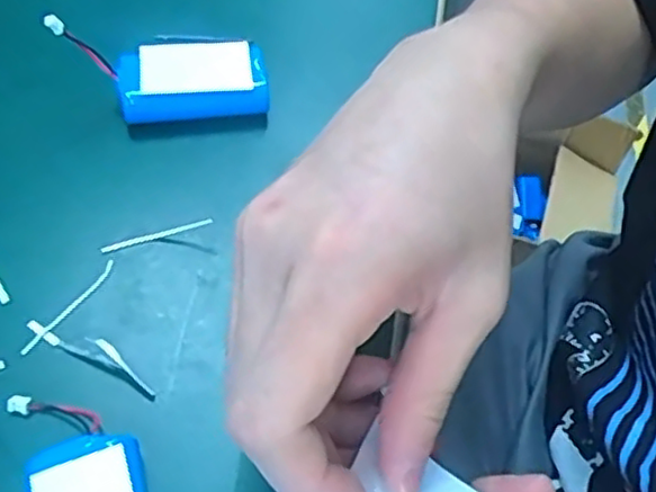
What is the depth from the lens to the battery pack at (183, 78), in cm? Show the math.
Edge pixels: (116, 88), (267, 76)
Actual size across the line of sight ~ 7.2 cm
Size in pixels = sqrt((267 - 116)**2 + (88 - 76)**2) = 151 px
Focal length ~ 740 px
Depth = focal length * actual size / size in pixels = 740 * 7.2 / 151 = 35.3 cm
